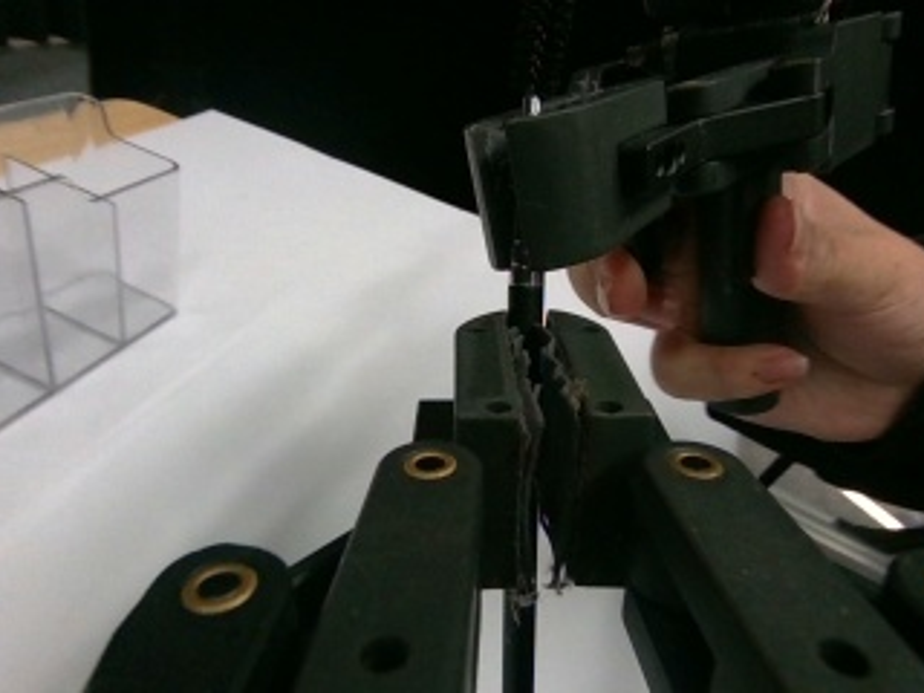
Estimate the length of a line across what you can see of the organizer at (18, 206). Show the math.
Physical span ≈ 13.4 cm
Edge pixels: (17, 105), (17, 414)
Span in pixels = 414 − 105 = 309 px
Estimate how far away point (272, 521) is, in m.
0.26
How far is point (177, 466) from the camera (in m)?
0.27
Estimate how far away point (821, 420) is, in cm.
21.1
